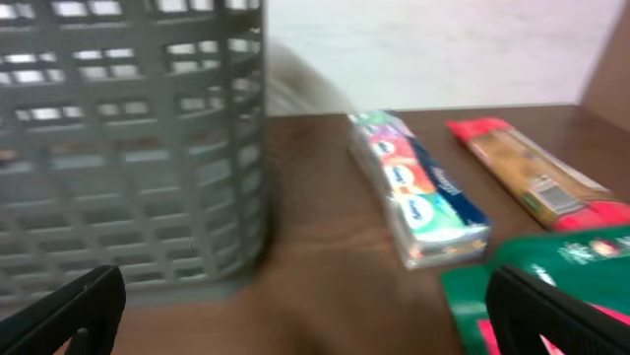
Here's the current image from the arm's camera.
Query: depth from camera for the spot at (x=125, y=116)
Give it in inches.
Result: roughly 6.2 inches
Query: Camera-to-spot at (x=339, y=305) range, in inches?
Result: roughly 10.7 inches
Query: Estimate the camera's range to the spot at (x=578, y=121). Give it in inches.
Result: roughly 21.9 inches
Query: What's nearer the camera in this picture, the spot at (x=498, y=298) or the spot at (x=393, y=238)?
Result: the spot at (x=498, y=298)
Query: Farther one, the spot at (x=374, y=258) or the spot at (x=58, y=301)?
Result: the spot at (x=374, y=258)
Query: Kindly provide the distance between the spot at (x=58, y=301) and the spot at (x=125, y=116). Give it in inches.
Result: roughly 4.4 inches
